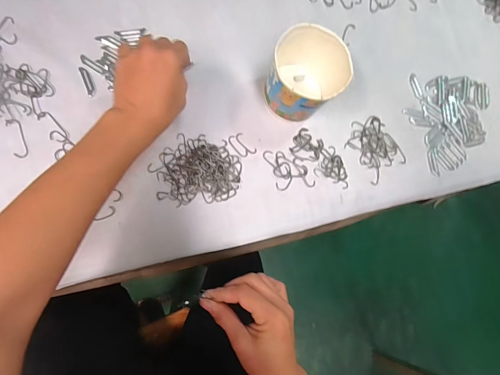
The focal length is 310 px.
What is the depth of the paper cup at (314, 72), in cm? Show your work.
Opposite edges: (306, 23), (306, 119)
True size ≈ 12.0 cm
Size in pixels = 119 - 23 = 96 px
Depth = focal length * true size / size in pixels = 310 * 12.0 / 96 = 38.8 cm
